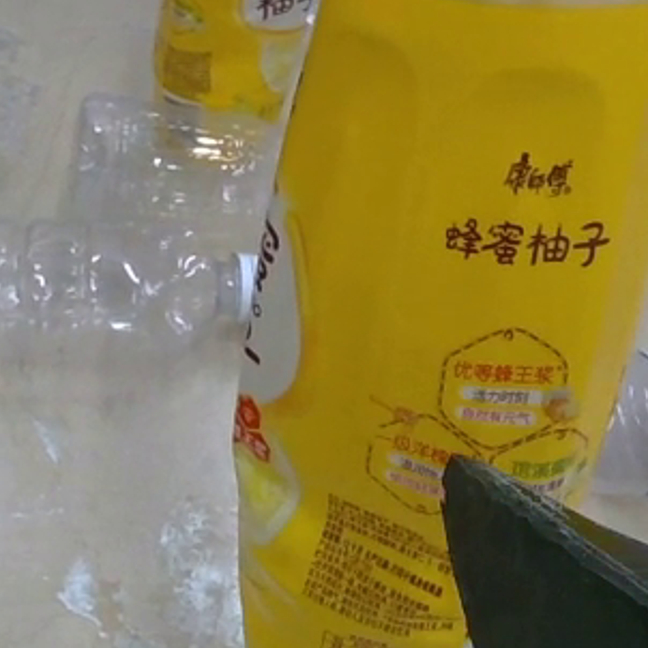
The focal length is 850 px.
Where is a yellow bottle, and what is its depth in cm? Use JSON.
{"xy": [496, 91], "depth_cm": 11.3}
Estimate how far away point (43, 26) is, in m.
0.509
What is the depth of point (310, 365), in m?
0.151
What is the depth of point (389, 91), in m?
0.120
